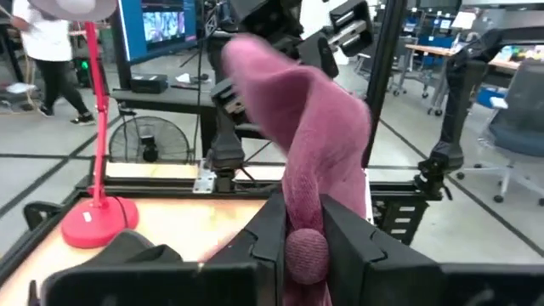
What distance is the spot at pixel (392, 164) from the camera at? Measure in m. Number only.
3.109

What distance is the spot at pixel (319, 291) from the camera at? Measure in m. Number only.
0.088

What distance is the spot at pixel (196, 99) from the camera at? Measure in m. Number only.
1.083

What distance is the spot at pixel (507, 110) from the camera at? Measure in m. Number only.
2.695

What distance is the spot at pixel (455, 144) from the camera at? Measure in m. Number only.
0.757

